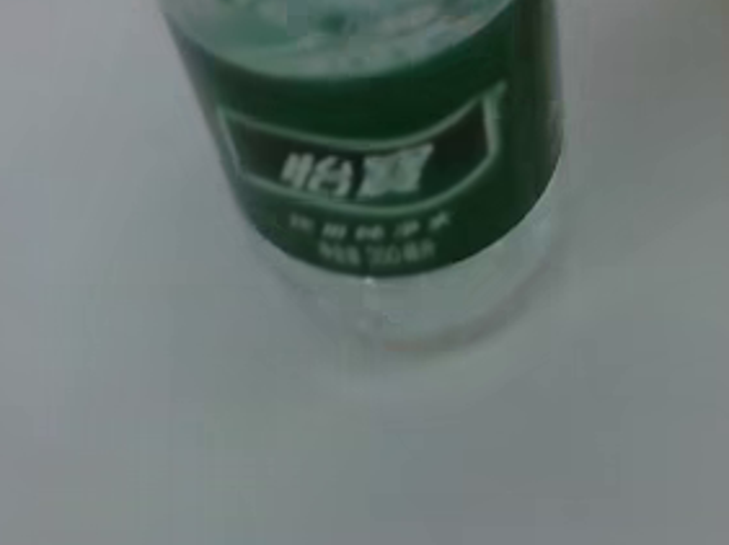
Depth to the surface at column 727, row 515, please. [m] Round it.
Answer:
0.26 meters.
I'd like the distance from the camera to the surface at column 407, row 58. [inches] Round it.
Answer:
8 inches.
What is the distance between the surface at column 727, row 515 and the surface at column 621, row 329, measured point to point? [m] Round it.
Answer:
0.04 meters.
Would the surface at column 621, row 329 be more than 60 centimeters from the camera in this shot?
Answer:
No.
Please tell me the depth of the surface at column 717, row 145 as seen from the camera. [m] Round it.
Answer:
0.30 meters.
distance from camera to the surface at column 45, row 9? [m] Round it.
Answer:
0.34 meters.
